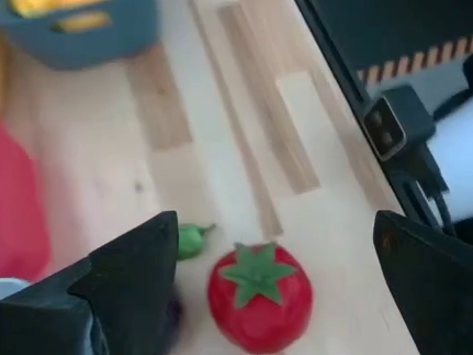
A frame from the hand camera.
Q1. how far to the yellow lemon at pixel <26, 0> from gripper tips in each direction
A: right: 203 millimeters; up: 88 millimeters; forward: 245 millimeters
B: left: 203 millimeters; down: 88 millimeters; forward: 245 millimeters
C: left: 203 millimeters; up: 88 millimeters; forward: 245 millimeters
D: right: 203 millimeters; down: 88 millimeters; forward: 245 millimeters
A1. C: left: 203 millimeters; up: 88 millimeters; forward: 245 millimeters

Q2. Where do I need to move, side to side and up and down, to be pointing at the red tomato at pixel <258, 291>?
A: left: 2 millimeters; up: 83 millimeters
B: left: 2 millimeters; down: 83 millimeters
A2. B: left: 2 millimeters; down: 83 millimeters

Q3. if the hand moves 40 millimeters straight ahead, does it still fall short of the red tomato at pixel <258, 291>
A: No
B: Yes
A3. B: Yes

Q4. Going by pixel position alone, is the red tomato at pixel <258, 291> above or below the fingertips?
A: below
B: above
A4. A: below

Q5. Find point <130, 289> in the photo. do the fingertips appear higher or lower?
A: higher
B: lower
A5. A: higher

